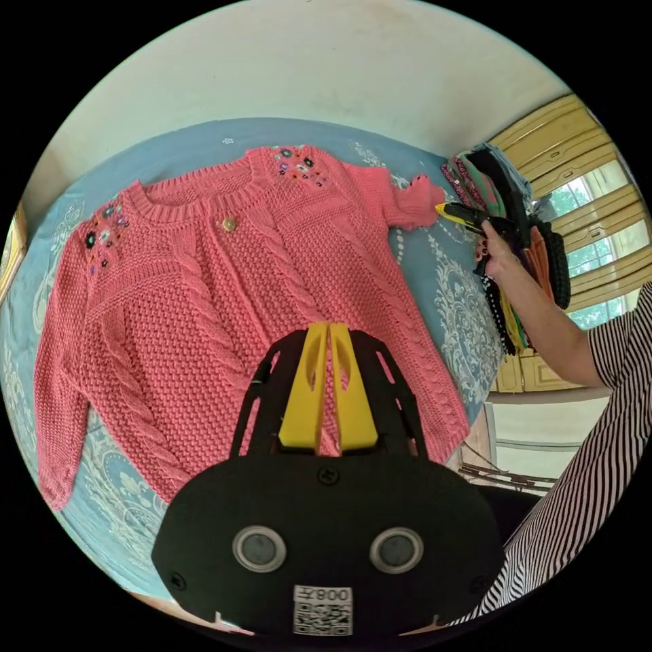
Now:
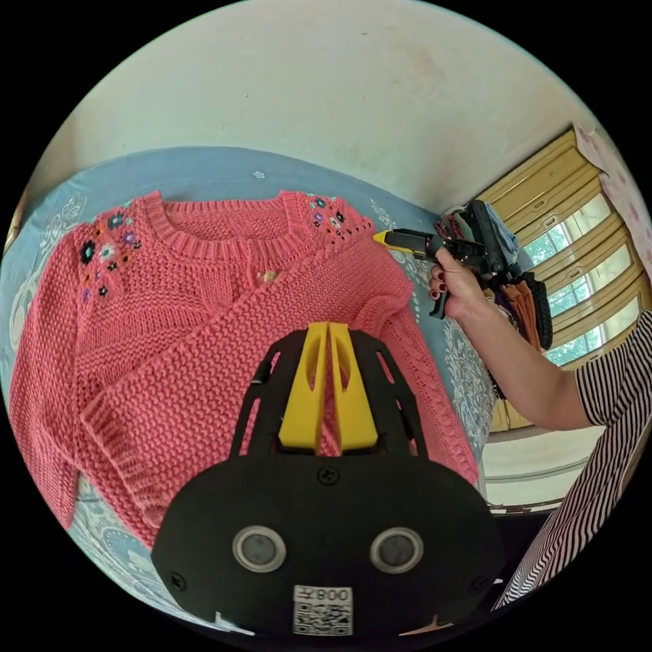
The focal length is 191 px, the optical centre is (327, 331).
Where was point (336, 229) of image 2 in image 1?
[303, 173]
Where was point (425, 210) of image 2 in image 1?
[430, 153]
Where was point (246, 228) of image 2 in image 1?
[212, 189]
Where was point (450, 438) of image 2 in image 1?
[432, 384]
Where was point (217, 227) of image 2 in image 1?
[188, 194]
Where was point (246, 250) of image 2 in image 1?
[207, 206]
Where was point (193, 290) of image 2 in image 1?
[167, 246]
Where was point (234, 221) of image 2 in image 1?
[202, 186]
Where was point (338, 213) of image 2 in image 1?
[306, 159]
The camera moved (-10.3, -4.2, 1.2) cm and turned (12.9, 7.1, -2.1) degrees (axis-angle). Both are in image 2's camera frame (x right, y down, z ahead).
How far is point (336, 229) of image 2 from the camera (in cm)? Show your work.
In image 1: (303, 173)
Lens distortion: too large to triangulate
Depth by eye ≈ 36.4 cm
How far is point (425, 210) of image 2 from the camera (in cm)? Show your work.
In image 1: (430, 153)
Lens distortion: too large to triangulate
Depth by eye ≈ 103.5 cm
